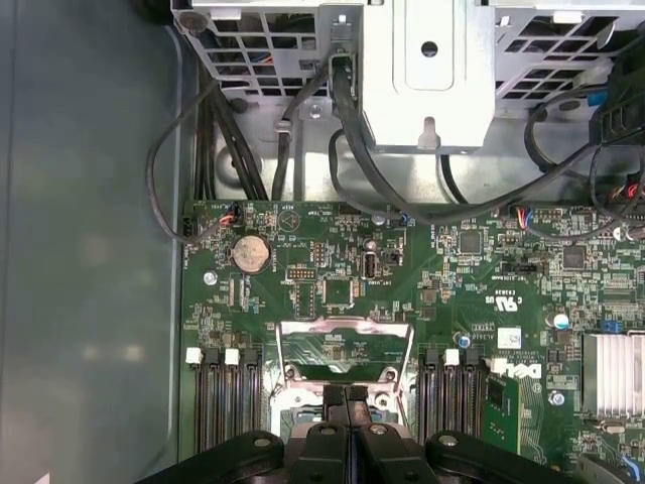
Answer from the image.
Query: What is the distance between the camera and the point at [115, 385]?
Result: Approximately 161 mm.
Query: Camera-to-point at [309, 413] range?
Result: That's 215 mm.
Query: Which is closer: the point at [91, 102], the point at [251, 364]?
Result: Pretty sure it's the point at [91, 102].
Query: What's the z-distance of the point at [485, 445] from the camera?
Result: About 99 mm from the camera.
